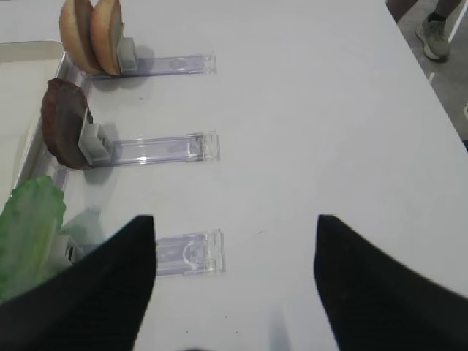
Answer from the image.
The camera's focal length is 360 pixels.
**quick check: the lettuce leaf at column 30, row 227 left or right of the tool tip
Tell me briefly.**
Left for the lettuce leaf at column 30, row 227.

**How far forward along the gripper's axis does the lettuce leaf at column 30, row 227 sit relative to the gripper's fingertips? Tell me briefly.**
Close to 0.130 m.

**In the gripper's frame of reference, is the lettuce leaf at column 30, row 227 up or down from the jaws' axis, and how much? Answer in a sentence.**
The gripper should go 0.076 m down.

